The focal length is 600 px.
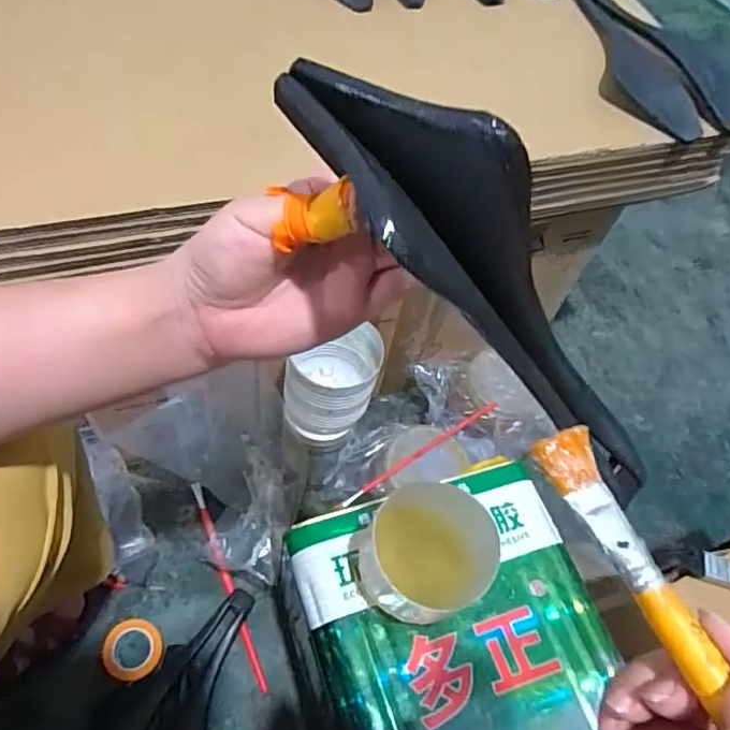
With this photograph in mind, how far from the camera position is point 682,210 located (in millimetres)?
1085

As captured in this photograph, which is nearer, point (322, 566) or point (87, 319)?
point (87, 319)

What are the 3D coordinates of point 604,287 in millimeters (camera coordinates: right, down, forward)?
(377, -122, 983)

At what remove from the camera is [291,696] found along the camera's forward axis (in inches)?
24.51

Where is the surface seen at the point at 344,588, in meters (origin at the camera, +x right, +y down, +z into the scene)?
(-0.018, 0.178, 0.472)

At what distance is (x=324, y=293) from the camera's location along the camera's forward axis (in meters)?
0.289

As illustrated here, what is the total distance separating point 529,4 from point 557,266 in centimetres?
27.1

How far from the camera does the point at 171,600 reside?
0.666 m

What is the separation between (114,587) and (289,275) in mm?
536

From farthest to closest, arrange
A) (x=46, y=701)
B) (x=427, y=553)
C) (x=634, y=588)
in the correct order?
(x=46, y=701)
(x=427, y=553)
(x=634, y=588)

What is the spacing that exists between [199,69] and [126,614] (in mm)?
596

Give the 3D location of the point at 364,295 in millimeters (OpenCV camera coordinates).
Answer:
(-1, -33, 296)

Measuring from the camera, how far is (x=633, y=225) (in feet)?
3.496

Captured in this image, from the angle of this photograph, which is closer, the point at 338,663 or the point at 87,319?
the point at 87,319

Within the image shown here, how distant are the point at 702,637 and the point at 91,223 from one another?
432mm

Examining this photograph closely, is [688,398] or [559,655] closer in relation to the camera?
[559,655]

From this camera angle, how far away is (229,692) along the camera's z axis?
2.025 feet

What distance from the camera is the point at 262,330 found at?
0.283 metres

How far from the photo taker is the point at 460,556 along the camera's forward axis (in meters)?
0.496

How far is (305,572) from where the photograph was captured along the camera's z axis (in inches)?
18.85

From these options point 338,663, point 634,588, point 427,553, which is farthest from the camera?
point 427,553

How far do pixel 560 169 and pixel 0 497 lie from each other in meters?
0.500

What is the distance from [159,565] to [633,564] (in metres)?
0.588
